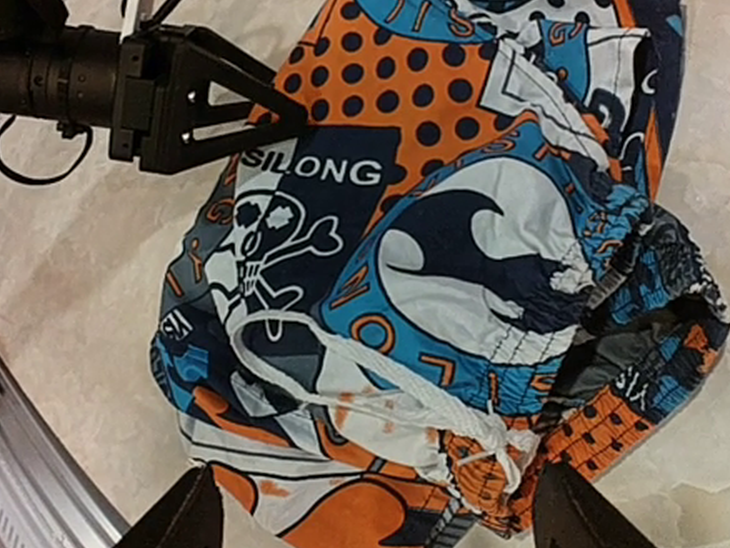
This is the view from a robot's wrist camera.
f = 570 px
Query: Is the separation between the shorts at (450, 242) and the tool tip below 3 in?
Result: No.
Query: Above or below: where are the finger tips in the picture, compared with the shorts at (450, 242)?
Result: Below.
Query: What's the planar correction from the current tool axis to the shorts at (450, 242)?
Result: 1.3 in to the right / 1.0 in down.
